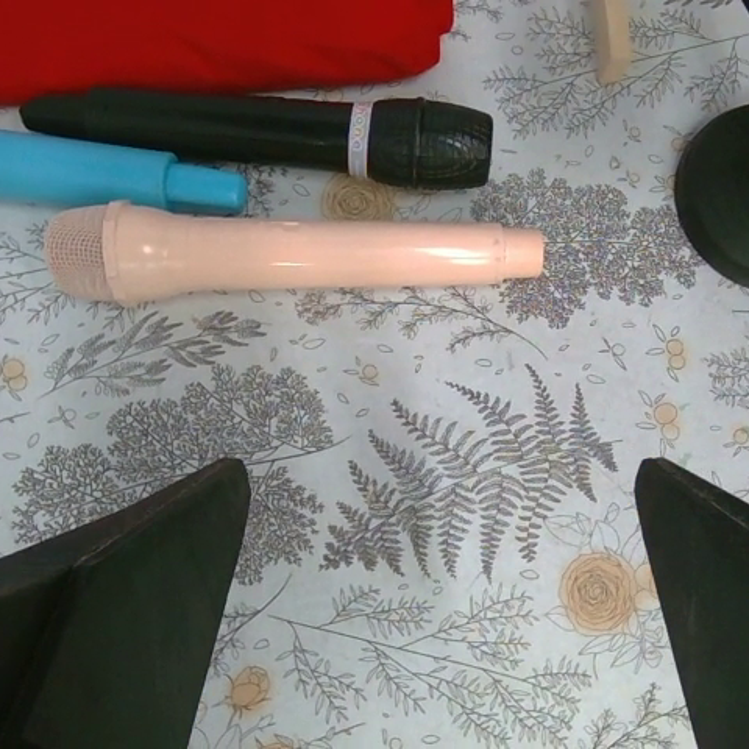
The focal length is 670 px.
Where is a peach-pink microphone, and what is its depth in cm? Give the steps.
Location: (133, 253)
Endpoints: (46, 252), (542, 252)
Size in pixels = 542 − 46 = 496 px
True size ≈ 22.9 cm
Distance from the camera = focal length × true size / size in pixels = 670 × 22.9 / 496 = 30.9 cm
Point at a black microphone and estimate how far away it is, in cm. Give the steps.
Location: (400, 141)
Endpoints: (31, 129), (491, 146)
Size in pixels = √((491 − 31)² + (146 − 129)²) = 460 px
True size ≈ 22.9 cm
Distance from the camera = focal length × true size / size in pixels = 670 × 22.9 / 460 = 33.4 cm
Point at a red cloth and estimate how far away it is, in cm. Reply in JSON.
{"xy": [17, 50], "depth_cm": 32.9}
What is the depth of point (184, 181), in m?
0.324
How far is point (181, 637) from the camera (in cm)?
11.1
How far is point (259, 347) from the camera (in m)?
0.339
